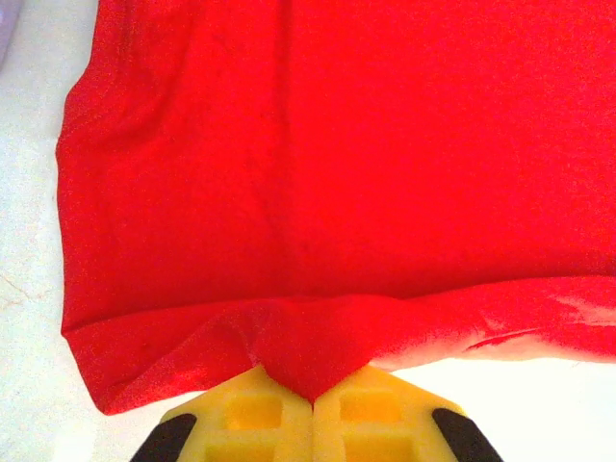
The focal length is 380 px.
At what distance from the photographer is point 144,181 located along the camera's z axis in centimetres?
21.9

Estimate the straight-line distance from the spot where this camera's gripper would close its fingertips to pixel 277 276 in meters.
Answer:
0.132

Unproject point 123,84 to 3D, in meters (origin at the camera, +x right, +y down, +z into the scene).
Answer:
(-0.107, -0.084, 0.217)

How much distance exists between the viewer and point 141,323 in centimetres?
20.6

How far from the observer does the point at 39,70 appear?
0.695 feet

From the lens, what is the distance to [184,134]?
22.5 cm

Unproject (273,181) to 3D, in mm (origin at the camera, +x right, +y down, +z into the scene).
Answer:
(-21, -30, 230)

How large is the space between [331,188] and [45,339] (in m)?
0.187

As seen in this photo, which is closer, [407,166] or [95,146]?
[95,146]

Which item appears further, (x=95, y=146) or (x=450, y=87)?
(x=450, y=87)

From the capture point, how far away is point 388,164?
24.8 cm

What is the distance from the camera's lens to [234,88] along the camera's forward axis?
23.4 cm

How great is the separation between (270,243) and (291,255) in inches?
0.56

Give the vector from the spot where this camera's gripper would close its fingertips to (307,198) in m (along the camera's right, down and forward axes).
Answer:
(-0.002, -0.054, 0.137)

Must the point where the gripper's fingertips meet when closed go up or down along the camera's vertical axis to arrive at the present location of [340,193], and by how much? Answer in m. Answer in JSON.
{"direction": "up", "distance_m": 0.058}

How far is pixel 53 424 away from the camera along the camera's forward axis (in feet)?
0.699

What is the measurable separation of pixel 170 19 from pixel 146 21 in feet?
0.045

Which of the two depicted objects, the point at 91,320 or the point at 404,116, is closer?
the point at 91,320

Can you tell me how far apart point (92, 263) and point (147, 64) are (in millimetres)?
118

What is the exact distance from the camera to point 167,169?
222 millimetres

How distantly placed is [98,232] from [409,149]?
19.8 centimetres

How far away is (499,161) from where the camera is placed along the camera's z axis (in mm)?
264

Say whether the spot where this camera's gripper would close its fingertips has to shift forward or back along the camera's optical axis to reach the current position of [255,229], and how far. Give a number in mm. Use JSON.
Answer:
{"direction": "forward", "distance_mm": 132}

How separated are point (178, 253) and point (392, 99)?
169mm

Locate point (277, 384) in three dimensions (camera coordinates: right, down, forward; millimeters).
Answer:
(-6, 30, 74)
